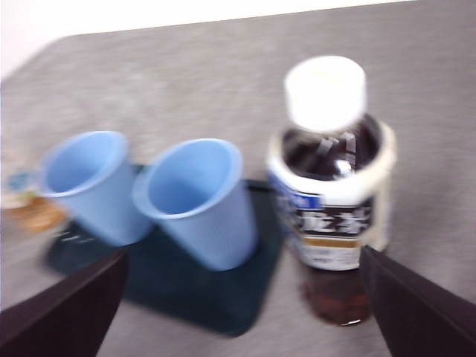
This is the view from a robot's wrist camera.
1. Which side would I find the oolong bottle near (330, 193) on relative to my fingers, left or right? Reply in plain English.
right
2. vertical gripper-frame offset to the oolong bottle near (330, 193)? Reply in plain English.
The oolong bottle near (330, 193) is 0.010 m up.
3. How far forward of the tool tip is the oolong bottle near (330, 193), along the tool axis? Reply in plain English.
0.035 m more.
